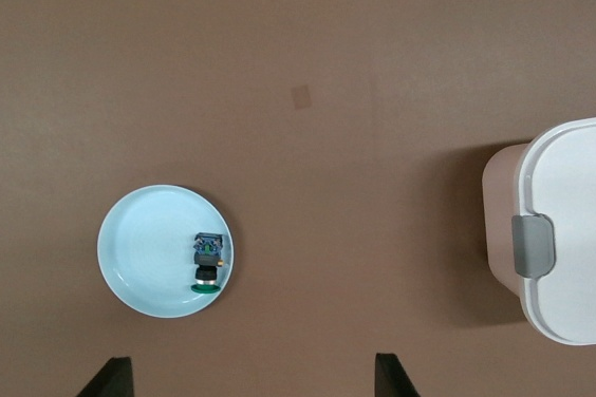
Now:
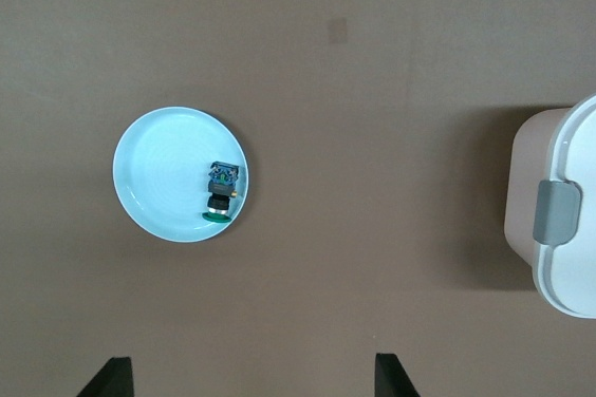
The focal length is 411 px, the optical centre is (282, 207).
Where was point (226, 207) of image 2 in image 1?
[214, 277]
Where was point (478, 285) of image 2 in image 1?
[474, 322]
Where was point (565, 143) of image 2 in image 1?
[528, 177]
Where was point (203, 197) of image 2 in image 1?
[190, 270]
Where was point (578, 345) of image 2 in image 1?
[584, 371]
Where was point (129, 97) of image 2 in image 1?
[108, 181]
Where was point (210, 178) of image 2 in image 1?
[195, 251]
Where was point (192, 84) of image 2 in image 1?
[169, 162]
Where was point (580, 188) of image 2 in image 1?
[550, 220]
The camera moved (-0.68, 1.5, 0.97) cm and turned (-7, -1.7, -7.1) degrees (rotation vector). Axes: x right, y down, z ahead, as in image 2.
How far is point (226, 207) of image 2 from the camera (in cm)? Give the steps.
In image 1: (214, 277)
Lens distortion: small
With the camera's turn undone = (214, 277) rotated by (7, 1.7, 7.1) degrees = (222, 218)
Shift in y = 218 - 207 = 11 px
Pixels from centre = 218 - 207 = 11 px
Depth = (focal length · move down - pixels from centre · move ahead) / shift = (411 · 1.5 - 11 · 0.97) / 11 = (616.5 - 10.67) / 11 = 605.83 / 11 = 55.1 cm
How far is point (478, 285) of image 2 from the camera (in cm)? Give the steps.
In image 1: (474, 322)
Lens distortion: small
With the camera's turn undone = (474, 322) rotated by (7, 1.7, 7.1) degrees = (471, 294)
Shift in y = 294 - 285 = 9 px, too small to triangulate
Depth by eye ≈ 58.3 cm
